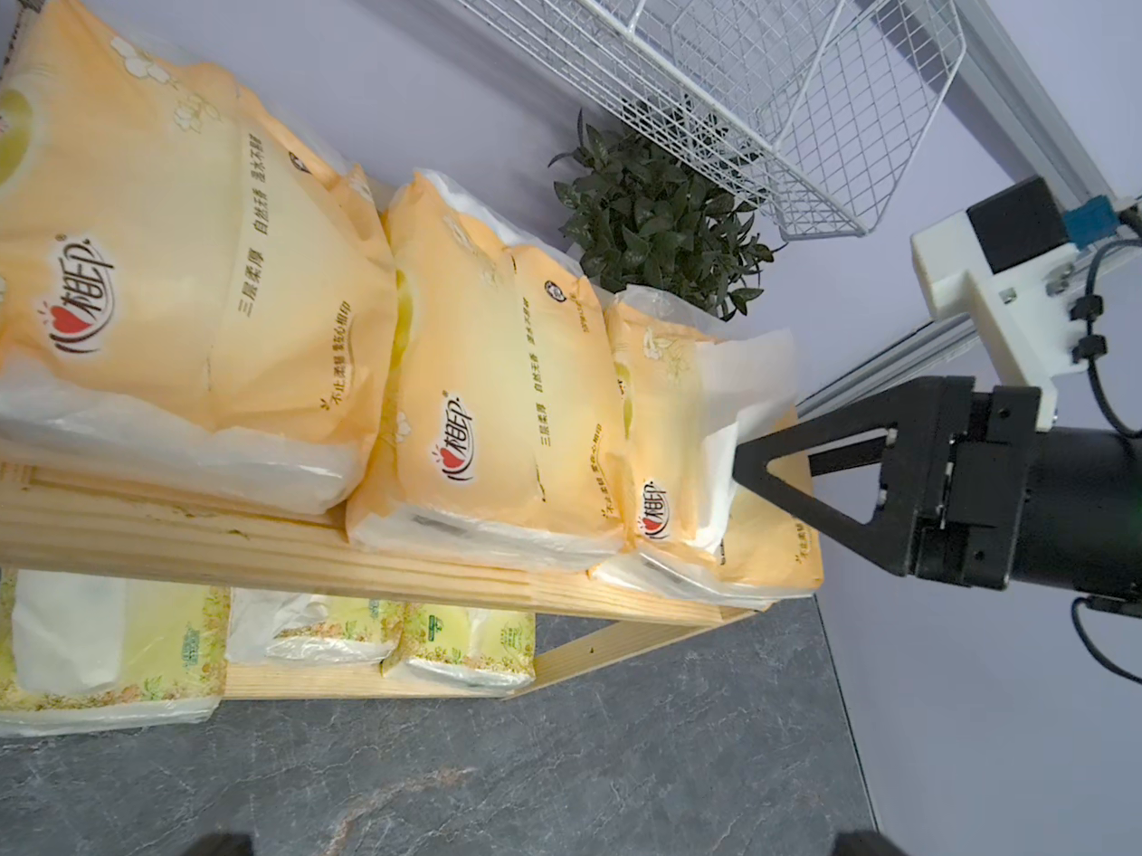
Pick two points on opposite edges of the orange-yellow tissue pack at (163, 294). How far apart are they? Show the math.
True size ≈ 12.5 cm
Opposite edges: (131, 478), (204, 62)
Size in pixels = √((204 - 131)² + (478 - 62)²) = 422 px
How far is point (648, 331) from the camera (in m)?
0.28
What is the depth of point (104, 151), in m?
0.16
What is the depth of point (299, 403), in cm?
16.9
